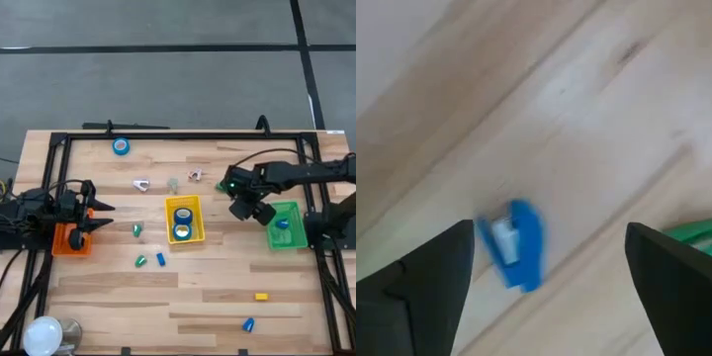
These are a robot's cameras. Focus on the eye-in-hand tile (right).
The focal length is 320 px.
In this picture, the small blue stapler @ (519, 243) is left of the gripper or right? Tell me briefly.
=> Going by the photo, left.
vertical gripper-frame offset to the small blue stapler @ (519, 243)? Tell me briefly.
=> Roughly 1.7 centimetres down.
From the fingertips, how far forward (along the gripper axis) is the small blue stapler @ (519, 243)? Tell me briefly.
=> Roughly 2.2 centimetres.
